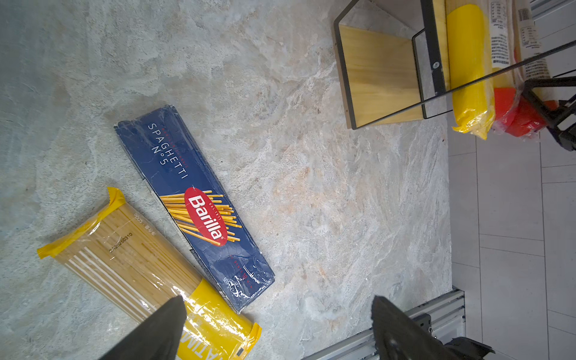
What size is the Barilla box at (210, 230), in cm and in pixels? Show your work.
True size ≈ 27.0 cm
Edges: (142, 115), (252, 300)
Apparent size = √((252 − 142)² + (300 − 115)²) = 215 px
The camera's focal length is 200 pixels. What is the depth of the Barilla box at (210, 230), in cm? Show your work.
Depth = focal length × true size ÷ apparent size = 200 × 27.0 ÷ 215 = 25.1 cm
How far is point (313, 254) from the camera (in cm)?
39.0
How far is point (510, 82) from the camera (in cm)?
29.7
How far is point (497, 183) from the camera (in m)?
0.608
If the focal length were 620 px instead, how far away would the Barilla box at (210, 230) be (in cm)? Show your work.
Depth = focal length × true size ÷ apparent size = 620 × 27.0 ÷ 215 = 77.9 cm
